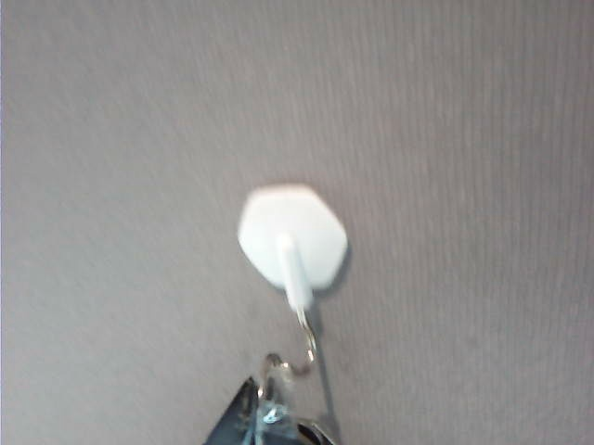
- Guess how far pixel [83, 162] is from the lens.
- 13.5 centimeters
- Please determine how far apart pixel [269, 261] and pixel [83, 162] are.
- 6.9 centimeters
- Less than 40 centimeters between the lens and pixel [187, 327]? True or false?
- True
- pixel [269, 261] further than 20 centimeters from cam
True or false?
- False
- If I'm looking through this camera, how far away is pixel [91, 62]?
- 12.0 centimeters
